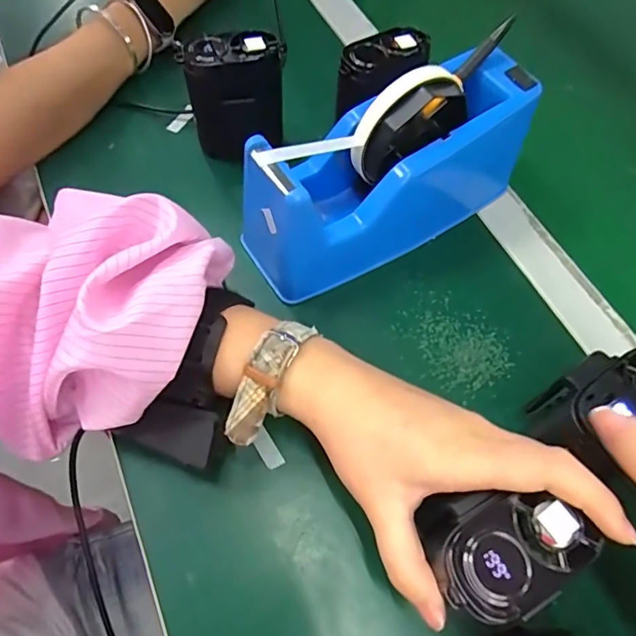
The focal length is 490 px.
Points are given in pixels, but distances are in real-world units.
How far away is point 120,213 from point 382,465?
0.580 feet

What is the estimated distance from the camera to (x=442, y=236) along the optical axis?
1.219ft

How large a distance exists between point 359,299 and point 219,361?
12.4 cm

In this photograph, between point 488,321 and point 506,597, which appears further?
point 488,321

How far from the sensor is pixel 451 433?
222 mm

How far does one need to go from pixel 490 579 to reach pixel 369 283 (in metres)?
0.204

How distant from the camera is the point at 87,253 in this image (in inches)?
9.45

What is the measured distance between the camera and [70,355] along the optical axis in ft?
0.727

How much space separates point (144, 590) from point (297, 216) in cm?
31.3

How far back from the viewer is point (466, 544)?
197 mm

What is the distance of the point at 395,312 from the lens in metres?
0.338

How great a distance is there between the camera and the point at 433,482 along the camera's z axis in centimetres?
21.8

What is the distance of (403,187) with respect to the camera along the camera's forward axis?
30.4cm

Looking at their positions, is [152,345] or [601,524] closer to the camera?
[601,524]

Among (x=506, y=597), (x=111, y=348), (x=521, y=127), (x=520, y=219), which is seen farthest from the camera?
(x=520, y=219)

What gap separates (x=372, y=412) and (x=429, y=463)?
35 mm

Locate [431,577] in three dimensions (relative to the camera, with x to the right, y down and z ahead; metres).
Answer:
(0.048, 0.110, 0.209)

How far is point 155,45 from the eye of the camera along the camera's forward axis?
0.446 meters

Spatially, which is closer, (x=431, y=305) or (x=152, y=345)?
(x=152, y=345)

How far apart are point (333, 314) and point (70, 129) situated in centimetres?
25.8

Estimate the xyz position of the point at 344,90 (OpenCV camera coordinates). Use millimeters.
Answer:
(19, -164, 356)

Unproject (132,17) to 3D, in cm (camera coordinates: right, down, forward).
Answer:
(-15.8, -25.6, 42.1)

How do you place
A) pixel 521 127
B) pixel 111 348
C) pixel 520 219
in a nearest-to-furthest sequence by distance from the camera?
pixel 111 348 → pixel 521 127 → pixel 520 219
